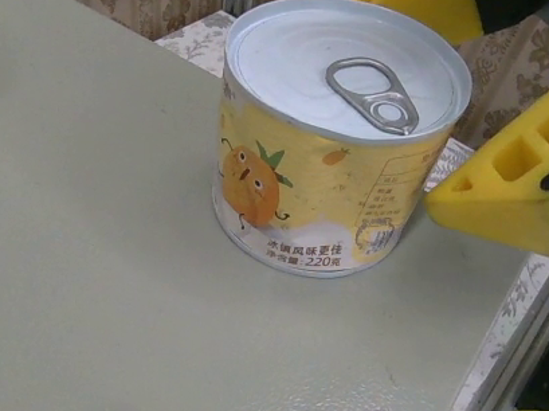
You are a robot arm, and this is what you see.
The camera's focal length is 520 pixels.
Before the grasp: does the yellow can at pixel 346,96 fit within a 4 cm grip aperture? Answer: no
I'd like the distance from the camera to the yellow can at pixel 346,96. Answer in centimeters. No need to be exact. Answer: 14 cm
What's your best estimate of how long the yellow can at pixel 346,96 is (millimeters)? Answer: 89 mm
